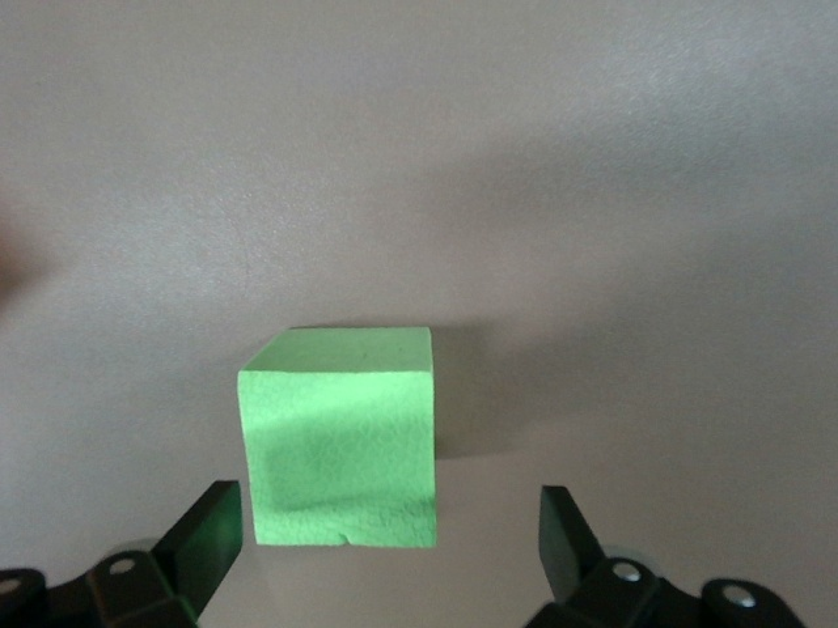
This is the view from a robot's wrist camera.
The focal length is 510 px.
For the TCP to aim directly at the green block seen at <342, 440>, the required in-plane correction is 1.5 cm to the left and 2.6 cm up.
